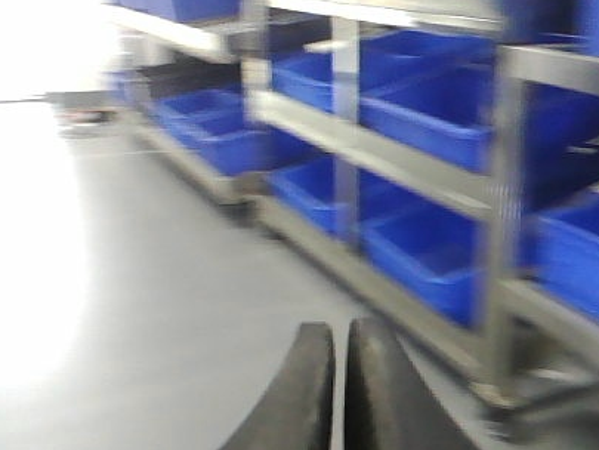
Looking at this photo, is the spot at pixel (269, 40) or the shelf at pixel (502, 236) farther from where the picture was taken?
the spot at pixel (269, 40)

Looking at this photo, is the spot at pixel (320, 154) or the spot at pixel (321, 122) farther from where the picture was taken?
the spot at pixel (320, 154)

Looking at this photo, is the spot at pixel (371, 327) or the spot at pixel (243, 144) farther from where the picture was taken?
the spot at pixel (243, 144)

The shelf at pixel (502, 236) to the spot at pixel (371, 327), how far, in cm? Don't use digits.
one hundred thirty-one centimetres

